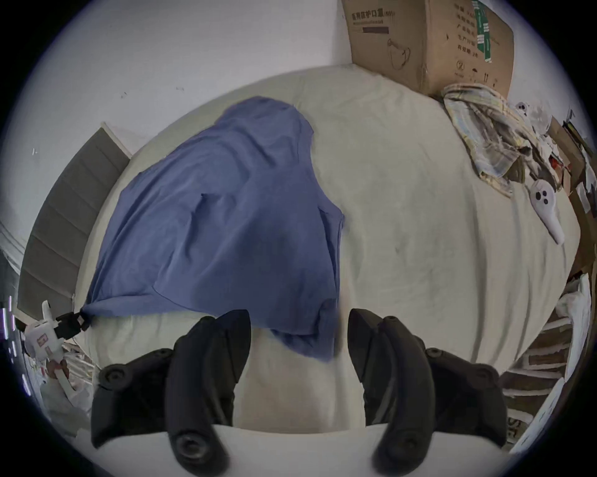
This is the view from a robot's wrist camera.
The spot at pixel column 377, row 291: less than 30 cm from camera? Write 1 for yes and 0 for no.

1

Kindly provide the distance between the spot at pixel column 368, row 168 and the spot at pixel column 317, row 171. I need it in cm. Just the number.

6.6

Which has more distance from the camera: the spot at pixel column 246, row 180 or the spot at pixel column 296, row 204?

spot at pixel column 246, row 180

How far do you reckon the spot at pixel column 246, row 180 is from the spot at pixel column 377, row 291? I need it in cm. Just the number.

21.2

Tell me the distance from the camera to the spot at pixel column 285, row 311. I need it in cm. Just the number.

14.7

